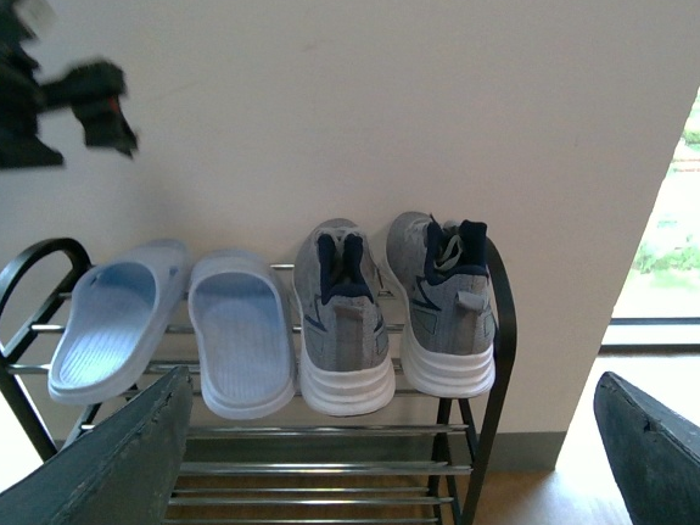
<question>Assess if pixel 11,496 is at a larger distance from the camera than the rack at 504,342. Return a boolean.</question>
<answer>false</answer>
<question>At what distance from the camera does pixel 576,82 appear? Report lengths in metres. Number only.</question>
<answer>0.535</answer>
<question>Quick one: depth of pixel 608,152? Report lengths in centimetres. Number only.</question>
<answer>57.5</answer>
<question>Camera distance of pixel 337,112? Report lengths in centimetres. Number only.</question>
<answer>55.2</answer>
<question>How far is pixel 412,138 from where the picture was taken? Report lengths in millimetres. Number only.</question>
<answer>567</answer>
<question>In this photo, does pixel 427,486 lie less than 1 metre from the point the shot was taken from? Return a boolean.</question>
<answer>true</answer>
